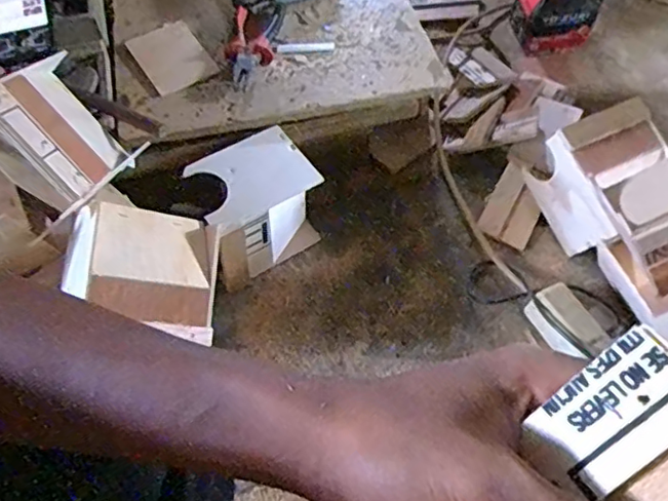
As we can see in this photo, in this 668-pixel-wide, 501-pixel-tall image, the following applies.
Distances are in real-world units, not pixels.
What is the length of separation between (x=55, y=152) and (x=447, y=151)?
1.849ft

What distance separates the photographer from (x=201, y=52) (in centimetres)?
80.8

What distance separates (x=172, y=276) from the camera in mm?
634

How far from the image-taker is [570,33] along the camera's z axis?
1033mm

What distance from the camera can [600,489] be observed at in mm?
199

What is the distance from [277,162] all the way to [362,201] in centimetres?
19.7

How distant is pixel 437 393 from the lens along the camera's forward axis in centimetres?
21.3

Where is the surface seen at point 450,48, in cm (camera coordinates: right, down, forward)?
(20.1, -34.9, 104.4)

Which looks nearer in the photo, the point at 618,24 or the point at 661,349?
the point at 661,349

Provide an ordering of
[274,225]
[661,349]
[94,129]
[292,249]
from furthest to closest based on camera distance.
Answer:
[292,249]
[274,225]
[94,129]
[661,349]

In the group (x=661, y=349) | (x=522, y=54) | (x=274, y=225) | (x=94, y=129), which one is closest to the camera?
(x=661, y=349)

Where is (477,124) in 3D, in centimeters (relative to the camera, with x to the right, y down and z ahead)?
(22.0, -19.4, 93.6)

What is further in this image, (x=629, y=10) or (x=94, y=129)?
(x=629, y=10)

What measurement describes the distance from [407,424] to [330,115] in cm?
63.5

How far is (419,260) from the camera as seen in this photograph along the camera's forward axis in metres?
0.836

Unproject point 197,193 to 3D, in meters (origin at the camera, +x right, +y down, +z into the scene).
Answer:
(-0.171, -0.071, 0.745)

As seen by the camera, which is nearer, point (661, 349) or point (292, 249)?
point (661, 349)

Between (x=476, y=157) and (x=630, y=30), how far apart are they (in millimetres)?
457

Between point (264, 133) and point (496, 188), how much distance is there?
1.156 ft

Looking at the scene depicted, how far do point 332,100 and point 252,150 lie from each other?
125 mm

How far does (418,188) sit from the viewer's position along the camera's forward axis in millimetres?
893

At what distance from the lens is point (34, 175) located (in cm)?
67.7

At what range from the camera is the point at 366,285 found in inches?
32.44
